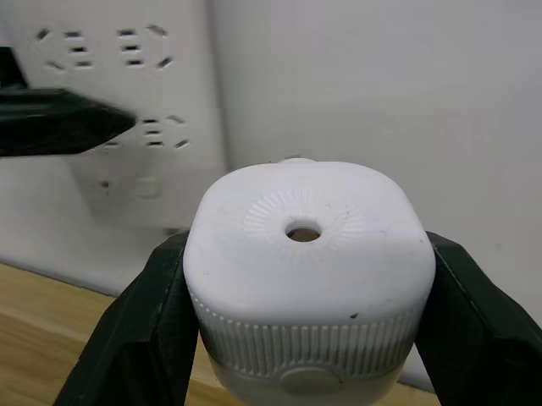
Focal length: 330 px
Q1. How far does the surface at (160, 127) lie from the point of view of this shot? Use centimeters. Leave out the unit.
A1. 17.3

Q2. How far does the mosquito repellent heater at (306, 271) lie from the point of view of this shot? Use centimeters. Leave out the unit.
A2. 6.6

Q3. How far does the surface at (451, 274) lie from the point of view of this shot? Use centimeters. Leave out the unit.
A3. 6.9

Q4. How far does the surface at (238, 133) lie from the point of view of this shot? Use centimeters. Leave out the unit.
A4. 18.6

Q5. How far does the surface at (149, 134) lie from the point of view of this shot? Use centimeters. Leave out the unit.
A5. 17.6

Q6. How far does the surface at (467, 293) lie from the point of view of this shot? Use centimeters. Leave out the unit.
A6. 6.4

